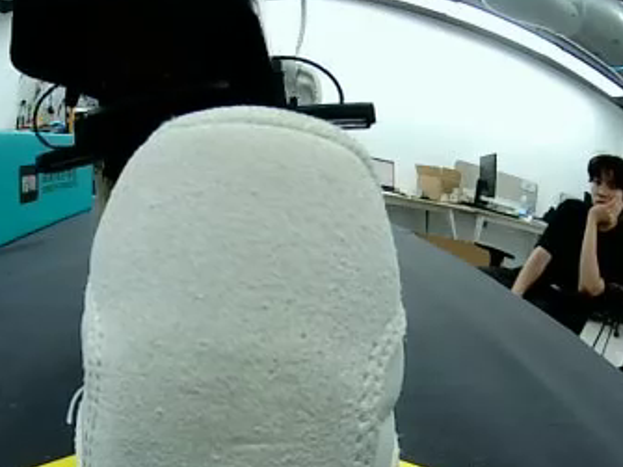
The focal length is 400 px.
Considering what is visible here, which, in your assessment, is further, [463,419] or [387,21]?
[387,21]

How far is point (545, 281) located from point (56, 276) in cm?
152.1

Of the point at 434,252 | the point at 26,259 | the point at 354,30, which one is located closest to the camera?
the point at 26,259

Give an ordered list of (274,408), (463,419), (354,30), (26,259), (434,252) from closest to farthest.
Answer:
(274,408) < (463,419) < (26,259) < (434,252) < (354,30)

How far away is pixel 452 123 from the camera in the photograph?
336.6cm

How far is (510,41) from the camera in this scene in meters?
3.22

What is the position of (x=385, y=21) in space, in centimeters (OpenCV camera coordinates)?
(74.8, -193.1, 316.4)

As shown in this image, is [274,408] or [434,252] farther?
[434,252]

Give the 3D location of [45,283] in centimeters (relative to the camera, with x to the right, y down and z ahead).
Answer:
(-23.7, 3.7, 29.3)

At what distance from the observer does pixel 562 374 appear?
0.26 metres

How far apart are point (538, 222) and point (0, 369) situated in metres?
3.80

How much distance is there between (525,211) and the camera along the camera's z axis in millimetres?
3331

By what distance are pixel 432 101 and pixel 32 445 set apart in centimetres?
366.9

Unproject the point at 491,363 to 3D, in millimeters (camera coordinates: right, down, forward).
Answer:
(138, 88, 259)

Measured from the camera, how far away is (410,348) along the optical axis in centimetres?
26.8

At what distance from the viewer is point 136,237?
0.06 metres

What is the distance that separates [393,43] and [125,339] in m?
3.68

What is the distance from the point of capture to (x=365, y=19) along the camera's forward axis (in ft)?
10.31

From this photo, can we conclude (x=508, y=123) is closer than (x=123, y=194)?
No

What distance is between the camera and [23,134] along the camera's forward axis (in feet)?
1.43

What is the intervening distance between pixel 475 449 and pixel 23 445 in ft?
0.69

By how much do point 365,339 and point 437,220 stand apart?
11.141 feet

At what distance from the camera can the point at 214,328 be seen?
5.5cm
